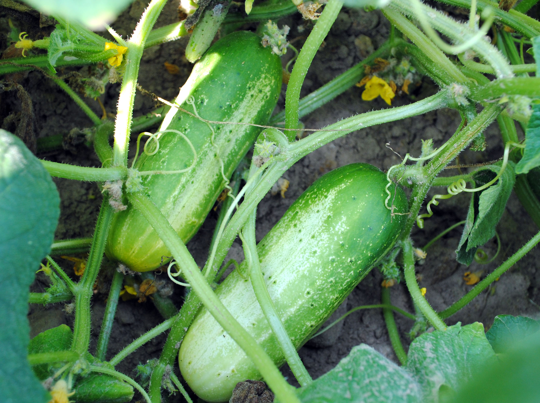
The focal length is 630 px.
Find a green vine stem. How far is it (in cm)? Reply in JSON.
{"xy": [306, 150], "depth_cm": 30.4}
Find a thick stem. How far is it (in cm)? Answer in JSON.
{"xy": [269, 305], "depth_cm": 29.5}
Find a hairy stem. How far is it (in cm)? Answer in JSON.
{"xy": [90, 281], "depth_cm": 30.4}
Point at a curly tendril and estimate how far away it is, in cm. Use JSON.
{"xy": [463, 186], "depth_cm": 30.8}
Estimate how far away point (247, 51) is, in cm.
33.6
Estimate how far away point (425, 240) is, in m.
0.40
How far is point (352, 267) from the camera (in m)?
0.31
